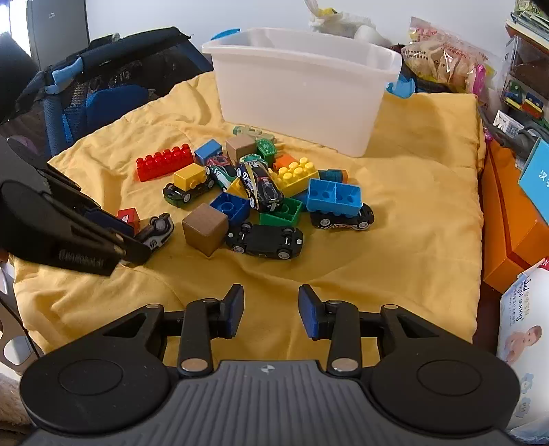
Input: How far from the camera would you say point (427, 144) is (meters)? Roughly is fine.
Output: Roughly 0.35 meters.
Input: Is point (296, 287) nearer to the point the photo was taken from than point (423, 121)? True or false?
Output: True.
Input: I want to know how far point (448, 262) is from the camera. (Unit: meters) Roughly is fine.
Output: Roughly 0.21 meters.
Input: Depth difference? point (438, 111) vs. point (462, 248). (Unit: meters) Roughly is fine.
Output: Roughly 0.14 meters.
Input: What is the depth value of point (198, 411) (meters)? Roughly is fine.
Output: Roughly 0.04 meters.
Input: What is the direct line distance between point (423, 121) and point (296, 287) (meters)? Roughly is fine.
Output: Roughly 0.39 meters.
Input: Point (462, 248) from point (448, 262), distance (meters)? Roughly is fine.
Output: Roughly 0.03 meters.
